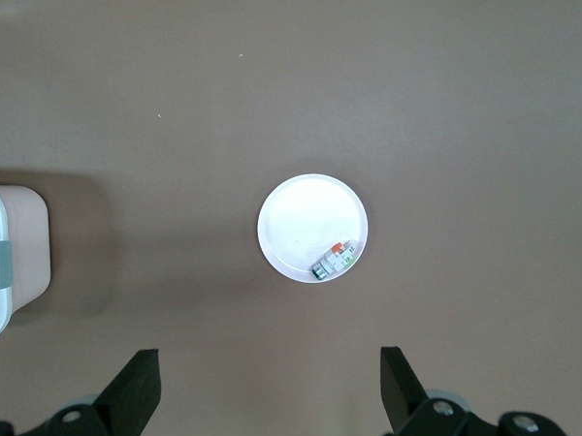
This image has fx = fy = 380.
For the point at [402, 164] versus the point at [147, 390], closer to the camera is the point at [147, 390].
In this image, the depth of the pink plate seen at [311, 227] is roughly 638 mm.
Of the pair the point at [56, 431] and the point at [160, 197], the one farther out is the point at [160, 197].
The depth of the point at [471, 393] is 677 mm.
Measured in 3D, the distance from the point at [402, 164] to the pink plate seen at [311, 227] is 185 mm.
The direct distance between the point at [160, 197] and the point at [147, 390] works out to 539 mm.
